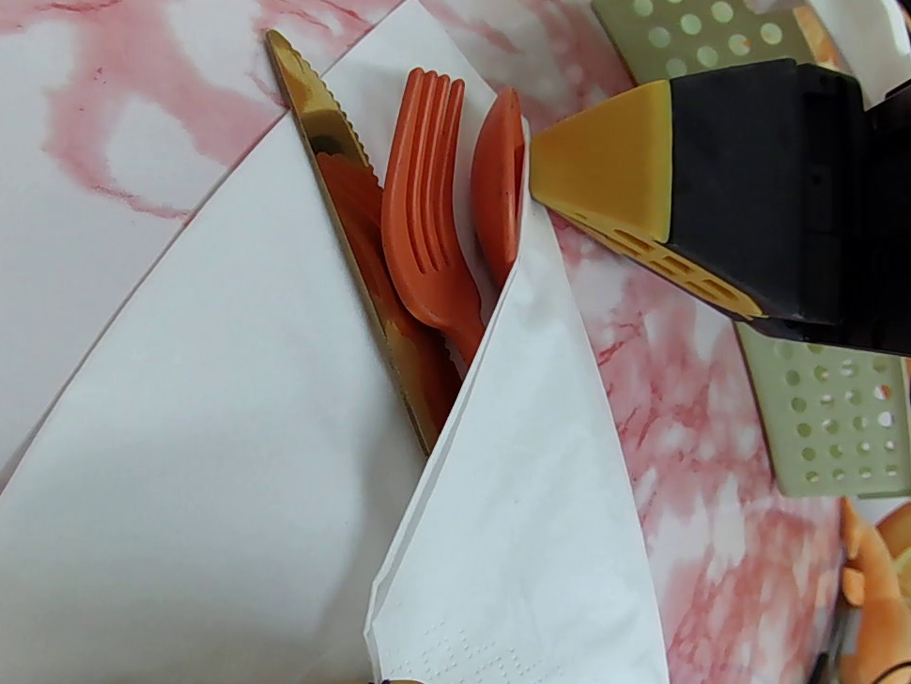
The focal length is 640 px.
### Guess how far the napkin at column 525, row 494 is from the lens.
12.4 centimeters

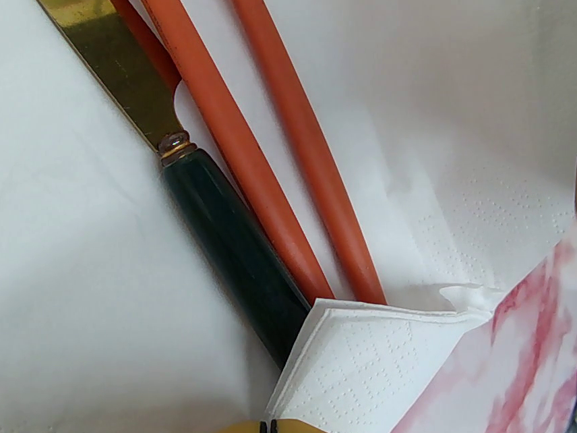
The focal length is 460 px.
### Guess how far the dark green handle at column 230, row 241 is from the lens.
8.9 centimeters

